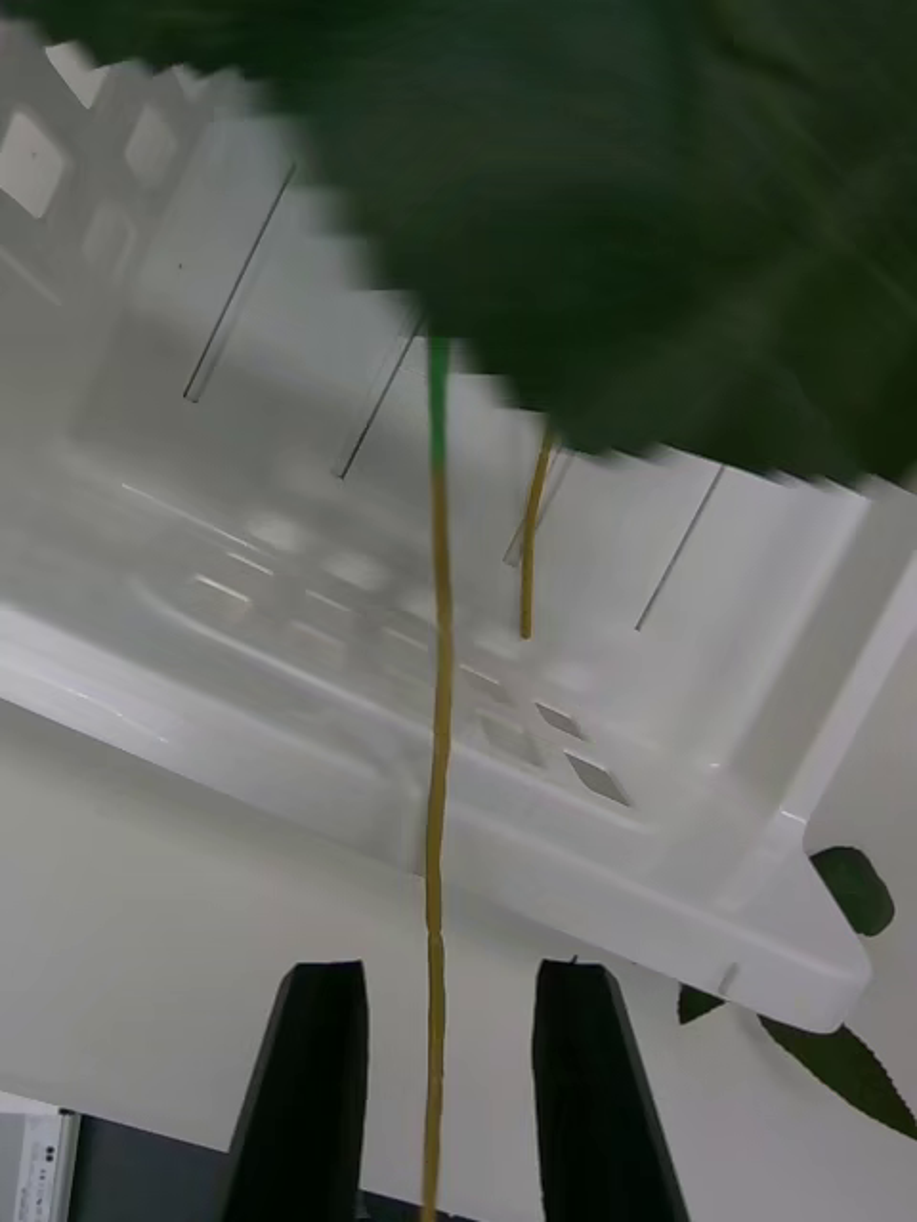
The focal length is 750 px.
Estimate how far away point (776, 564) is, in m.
0.25
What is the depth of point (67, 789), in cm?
24.2
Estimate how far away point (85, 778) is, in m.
0.24
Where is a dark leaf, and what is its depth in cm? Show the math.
Pixel: (845, 1062)
Opposite edges: (831, 1087), (866, 1046)
Size in the image = sqrt((866 - 831)**2 + (1087 - 1046)**2) = 54 px
Real size ~ 1.8 cm
Depth = focal length * real size / size in the image = 750 * 1.8 / 54 = 25.0 cm
